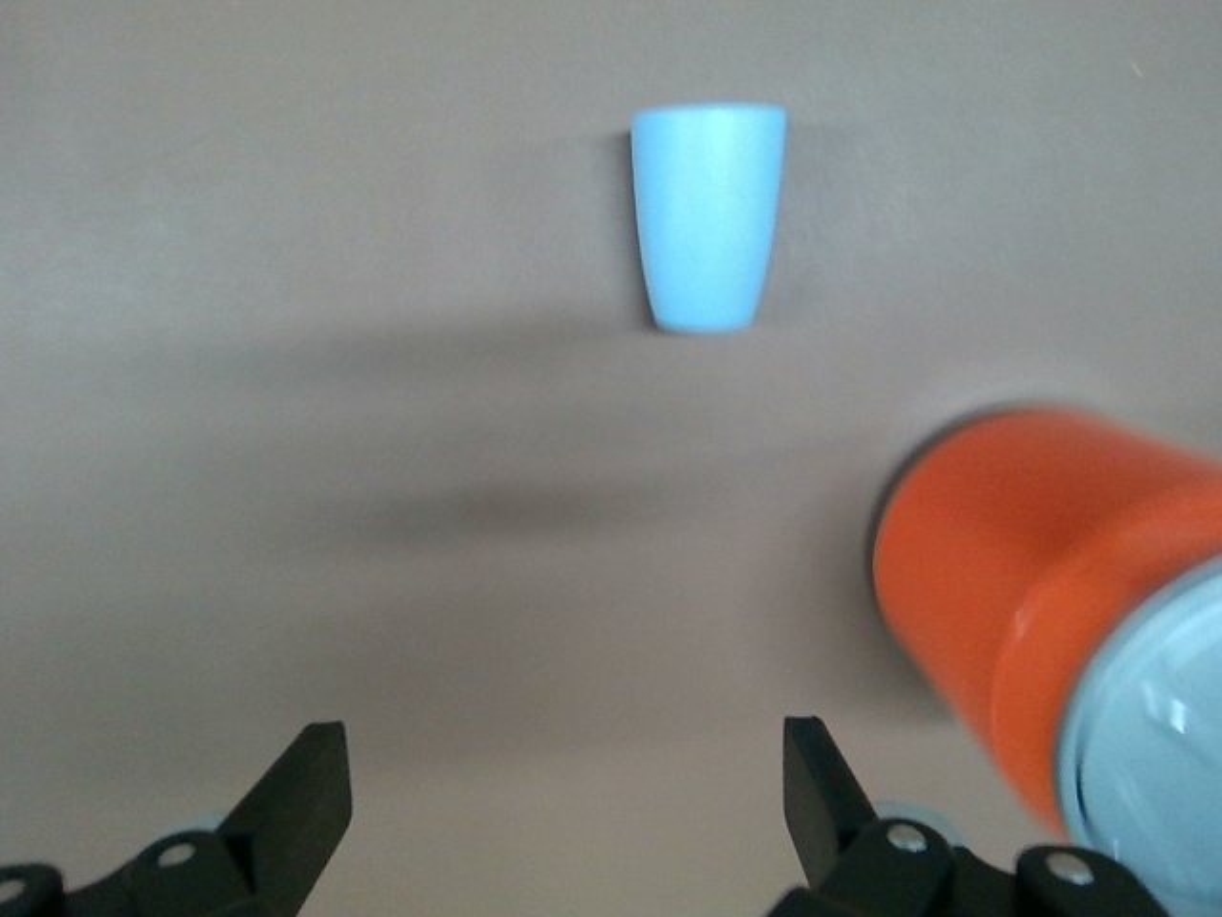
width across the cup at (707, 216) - 72mm
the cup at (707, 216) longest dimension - 109mm
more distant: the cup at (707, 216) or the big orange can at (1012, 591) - The cup
